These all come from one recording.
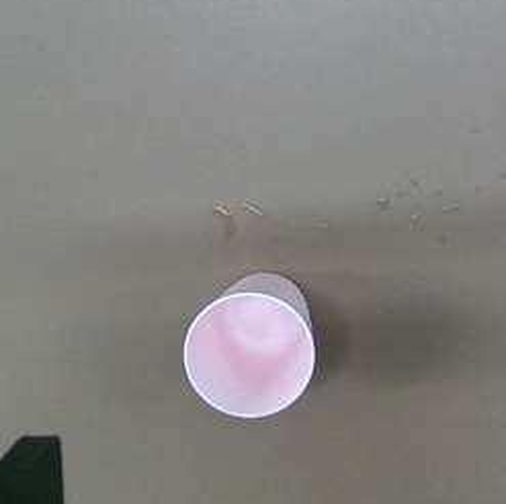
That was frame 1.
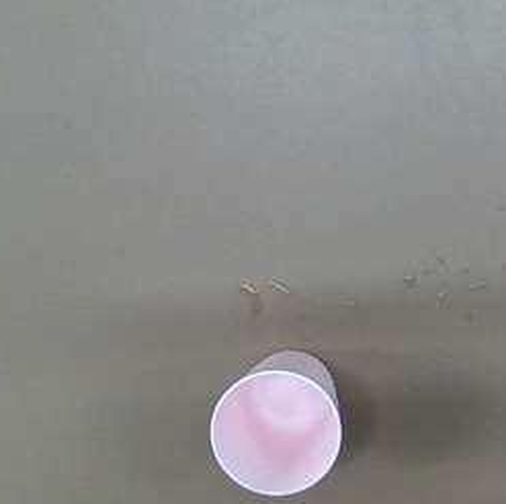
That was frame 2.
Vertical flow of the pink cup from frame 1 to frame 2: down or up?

down

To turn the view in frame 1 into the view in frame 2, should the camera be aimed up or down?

up

